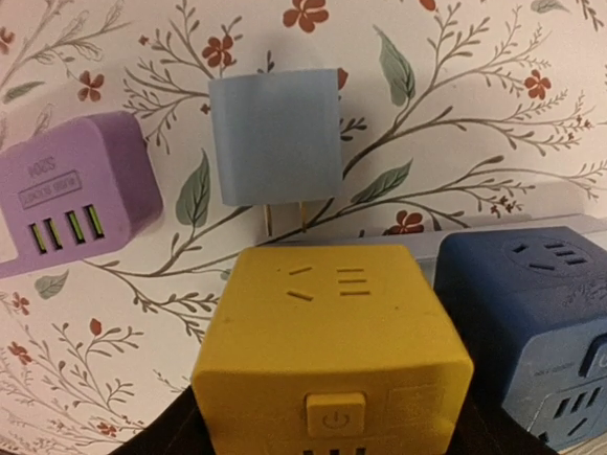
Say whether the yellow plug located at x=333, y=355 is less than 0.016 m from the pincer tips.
no
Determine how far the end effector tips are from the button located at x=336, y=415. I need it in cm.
The button located at x=336, y=415 sits 3.4 cm from the gripper's fingertips.
